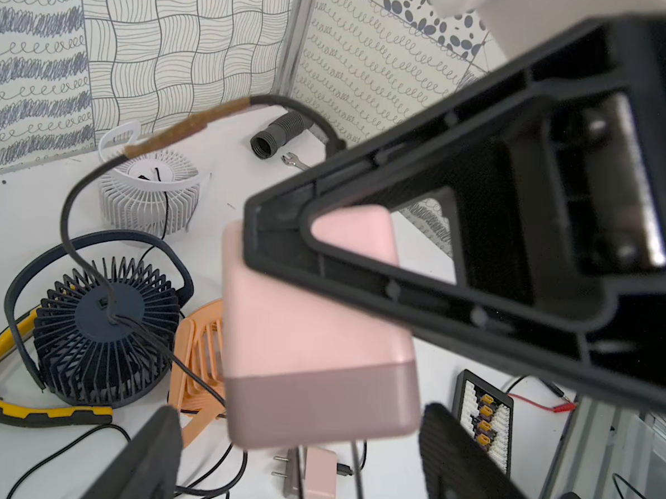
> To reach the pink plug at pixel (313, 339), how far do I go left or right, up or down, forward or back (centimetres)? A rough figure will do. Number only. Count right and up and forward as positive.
[0, 3, 0]
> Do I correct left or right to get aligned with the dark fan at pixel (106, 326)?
left
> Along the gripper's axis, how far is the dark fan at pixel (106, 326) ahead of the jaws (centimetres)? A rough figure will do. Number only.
21
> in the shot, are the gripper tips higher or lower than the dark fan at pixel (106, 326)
lower
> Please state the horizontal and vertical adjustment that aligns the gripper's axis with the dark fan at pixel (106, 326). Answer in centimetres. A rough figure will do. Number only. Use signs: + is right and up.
[-18, -16]
